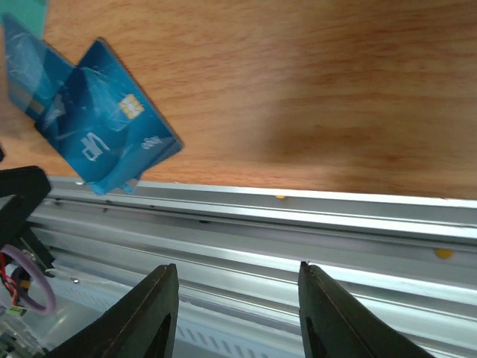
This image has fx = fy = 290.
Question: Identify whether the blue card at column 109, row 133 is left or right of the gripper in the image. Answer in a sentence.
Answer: Aligning the TCP with the blue card at column 109, row 133 requires a shift to the left.

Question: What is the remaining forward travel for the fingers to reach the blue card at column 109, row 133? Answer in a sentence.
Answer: Projected onto the approach axis, the distance from the fingertips to the blue card at column 109, row 133 comes to 6.5 cm.

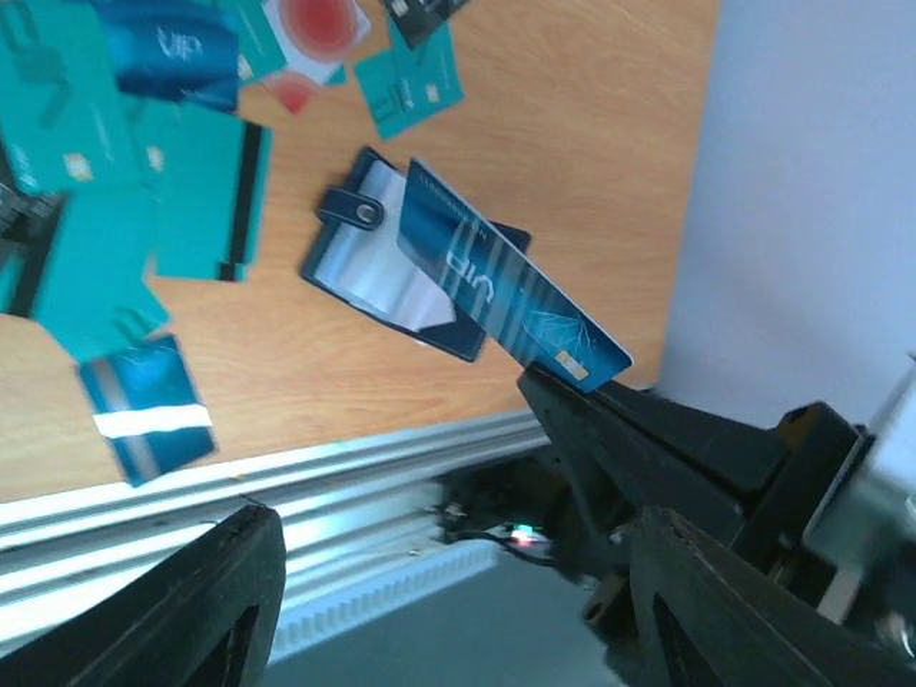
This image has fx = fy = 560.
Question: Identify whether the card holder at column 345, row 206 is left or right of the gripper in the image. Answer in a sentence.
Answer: Aligning the TCP with the card holder at column 345, row 206 requires a shift to the left.

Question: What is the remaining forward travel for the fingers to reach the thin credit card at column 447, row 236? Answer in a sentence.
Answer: Projected onto the approach axis, the distance from the fingertips to the thin credit card at column 447, row 236 comes to 10.3 cm.

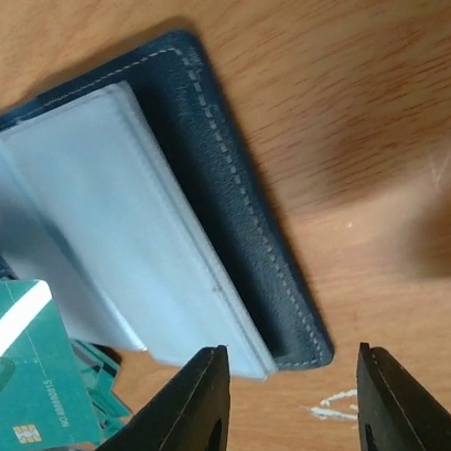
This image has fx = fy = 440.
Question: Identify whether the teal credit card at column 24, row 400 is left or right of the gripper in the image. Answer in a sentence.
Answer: Aligning the TCP with the teal credit card at column 24, row 400 requires a shift to the left.

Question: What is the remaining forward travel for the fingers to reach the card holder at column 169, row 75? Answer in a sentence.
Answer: Projected onto the approach axis, the distance from the fingertips to the card holder at column 169, row 75 comes to 3.4 cm.

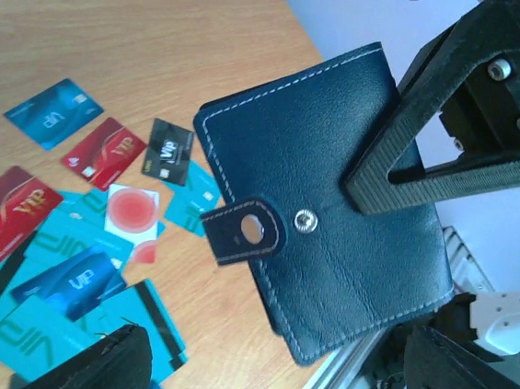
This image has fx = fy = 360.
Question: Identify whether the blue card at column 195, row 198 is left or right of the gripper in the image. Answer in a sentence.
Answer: Aligning the TCP with the blue card at column 195, row 198 requires a shift to the left.

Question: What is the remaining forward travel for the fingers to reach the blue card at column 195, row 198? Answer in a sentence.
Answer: Projected onto the approach axis, the distance from the fingertips to the blue card at column 195, row 198 comes to 34.1 cm.

